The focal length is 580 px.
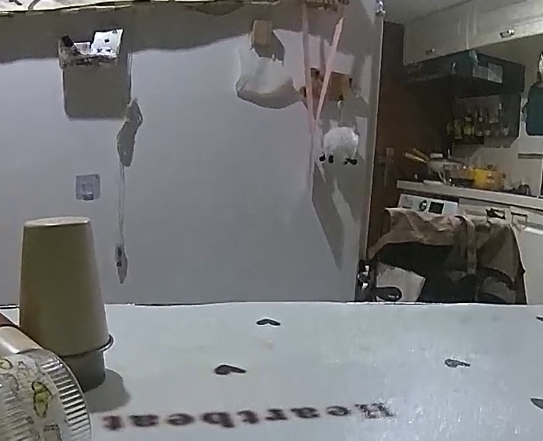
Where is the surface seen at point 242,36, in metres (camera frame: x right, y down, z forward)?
(-0.067, -0.428, 1.293)

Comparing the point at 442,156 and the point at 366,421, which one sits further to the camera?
the point at 442,156

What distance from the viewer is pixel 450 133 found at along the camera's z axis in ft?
12.09

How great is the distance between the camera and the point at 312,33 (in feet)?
4.33

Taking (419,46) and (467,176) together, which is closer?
(467,176)

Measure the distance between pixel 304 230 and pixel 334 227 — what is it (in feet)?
0.24

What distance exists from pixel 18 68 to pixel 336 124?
739 millimetres

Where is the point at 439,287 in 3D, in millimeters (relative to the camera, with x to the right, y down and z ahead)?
(423, 160, 1416)

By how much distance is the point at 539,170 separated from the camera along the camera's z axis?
2.84 meters

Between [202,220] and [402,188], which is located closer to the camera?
[202,220]

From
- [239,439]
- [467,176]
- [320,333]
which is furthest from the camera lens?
[467,176]

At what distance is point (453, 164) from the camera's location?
3231 mm

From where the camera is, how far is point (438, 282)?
1419 millimetres

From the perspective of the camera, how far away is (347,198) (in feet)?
4.58

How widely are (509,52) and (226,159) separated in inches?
83.05

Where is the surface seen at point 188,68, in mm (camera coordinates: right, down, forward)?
(-184, -347, 1276)

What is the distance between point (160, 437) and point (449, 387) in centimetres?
26.1

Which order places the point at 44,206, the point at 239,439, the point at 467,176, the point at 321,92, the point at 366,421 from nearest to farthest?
the point at 239,439, the point at 366,421, the point at 44,206, the point at 321,92, the point at 467,176

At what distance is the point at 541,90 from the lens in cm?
282.7

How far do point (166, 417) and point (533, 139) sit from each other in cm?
299.3

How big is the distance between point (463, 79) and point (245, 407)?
10.101 ft

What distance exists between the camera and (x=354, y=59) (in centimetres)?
135.5

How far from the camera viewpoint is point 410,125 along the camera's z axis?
3647mm
